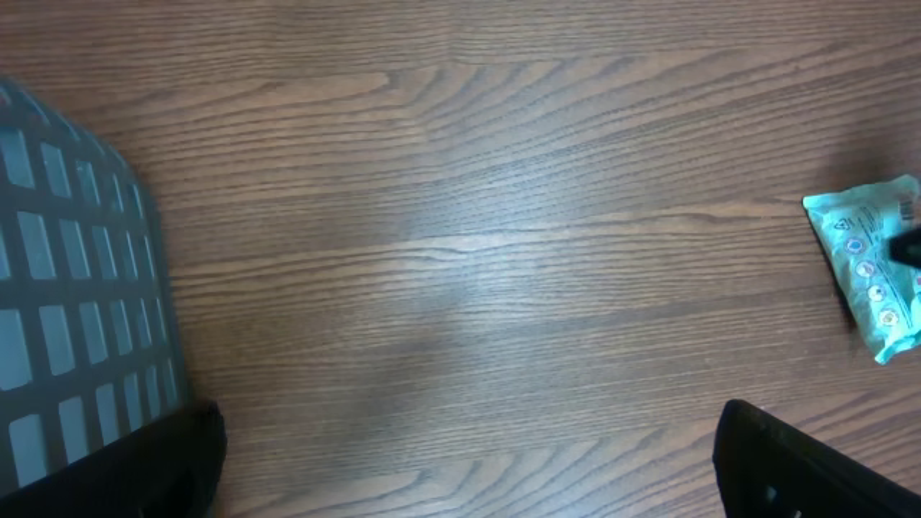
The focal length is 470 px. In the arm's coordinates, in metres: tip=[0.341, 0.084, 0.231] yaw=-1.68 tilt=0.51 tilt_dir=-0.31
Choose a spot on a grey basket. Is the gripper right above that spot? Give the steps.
Grey basket: pixel (91, 353)
Going straight down, the gripper lands at: (423, 323)
Error right in the image ≈ -0.146 m
Error up in the image ≈ -0.003 m
Image right, in the arm's axes = (cos(yaw), sin(yaw)) = (cos(-1.68), sin(-1.68)) = (-0.109, -0.994)
Image up, in the arm's axes = (-sin(yaw), cos(yaw)) = (0.994, -0.109)
Move = error right * image right + error up * image up = -0.146 * (-0.109, -0.994) + (-0.003) * (0.994, -0.109) = (0.013, 0.145) m
Goal = tip + move = (0.341, 0.084) + (0.013, 0.145) = (0.354, 0.229) m
Length of the move = sqrt(0.013^2 + 0.145^2) = 0.146 m
Lined up (within 0.02 m)? 0.146 >= 0.02, so no
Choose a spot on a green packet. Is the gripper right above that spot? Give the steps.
Green packet: pixel (858, 216)
Going straight down, the gripper lands at: (423, 323)
Error right in the image ≈ 0.337 m
Error up in the image ≈ 0.083 m
Image right, in the arm's axes = (cos(yaw), sin(yaw)) = (cos(-1.68), sin(-1.68)) = (-0.109, -0.994)
Image up, in the arm's axes = (-sin(yaw), cos(yaw)) = (0.994, -0.109)
Move = error right * image right + error up * image up = 0.337 * (-0.109, -0.994) + 0.083 * (0.994, -0.109) = (0.046, -0.344) m
Goal = tip + move = (0.341, 0.084) + (0.046, -0.344) = (0.387, -0.260) m
Length of the move = sqrt(0.046^2 + (-0.344)^2) = 0.347 m
Lined up (within 0.02 m)? 0.347 >= 0.02, so no
